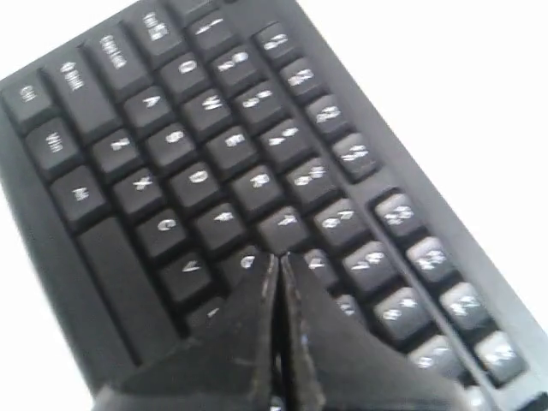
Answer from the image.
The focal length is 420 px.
Input: Which one is more distant from the lens: point 74,332 or point 480,110?
(A) point 74,332
(B) point 480,110
Output: B
Input: What's the distance between point 244,86 and point 387,243?
(A) 68.7 cm
(B) 16.6 cm
(C) 33.8 cm
(D) 8.2 cm
Output: D
Input: Estimate depth: point 457,124.
(A) 32.4 cm
(B) 18.4 cm
Output: B
Input: Tell me how far into the scene point 244,86 sits, measured from the camera.
(A) 7.7 cm
(B) 16.9 cm
(C) 36.9 cm
Output: B
Input: Compute the depth of point 387,243 in camera coordinates.
(A) 22.6 cm
(B) 15.3 cm
Output: B
Input: Along the viewing direction, how far away is point 134,276?
(A) 34.1 cm
(B) 10.3 cm
(C) 15.4 cm
(D) 22.9 cm
Output: C
